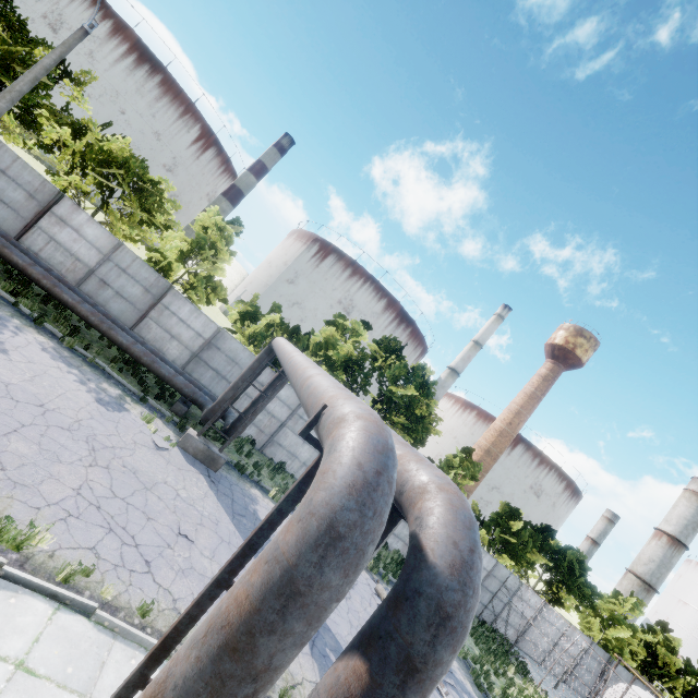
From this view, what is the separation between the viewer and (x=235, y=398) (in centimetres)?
1338

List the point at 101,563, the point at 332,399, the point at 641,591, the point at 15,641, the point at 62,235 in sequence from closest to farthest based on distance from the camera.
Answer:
the point at 332,399 → the point at 15,641 → the point at 101,563 → the point at 62,235 → the point at 641,591

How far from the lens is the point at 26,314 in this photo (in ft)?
40.5

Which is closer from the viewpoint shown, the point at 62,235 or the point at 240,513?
the point at 240,513

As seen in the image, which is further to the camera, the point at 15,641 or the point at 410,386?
the point at 410,386

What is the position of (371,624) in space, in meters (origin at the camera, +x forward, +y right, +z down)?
(2.55, 0.16, 2.02)

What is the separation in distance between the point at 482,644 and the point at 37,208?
31.0 metres

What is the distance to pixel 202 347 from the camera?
17.3 m

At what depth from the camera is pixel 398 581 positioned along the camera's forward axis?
2.65 m

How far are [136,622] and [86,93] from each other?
9367 cm

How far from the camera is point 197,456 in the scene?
12.7 metres

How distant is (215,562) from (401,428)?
46.6ft

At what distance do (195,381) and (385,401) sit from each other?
1004 centimetres

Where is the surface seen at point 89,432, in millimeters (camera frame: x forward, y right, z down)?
(9469, -7028, 2264)

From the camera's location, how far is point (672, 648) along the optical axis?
3077cm

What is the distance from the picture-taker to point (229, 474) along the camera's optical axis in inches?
538

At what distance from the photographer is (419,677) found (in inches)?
89.8

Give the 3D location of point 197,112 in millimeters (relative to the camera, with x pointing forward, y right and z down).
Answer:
(77438, -33516, -52391)

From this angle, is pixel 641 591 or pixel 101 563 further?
pixel 641 591

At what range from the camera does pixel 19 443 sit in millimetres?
7406

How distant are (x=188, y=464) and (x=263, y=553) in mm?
11219

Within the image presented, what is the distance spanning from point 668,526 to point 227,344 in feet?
325

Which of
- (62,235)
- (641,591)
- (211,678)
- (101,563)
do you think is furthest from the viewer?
(641,591)
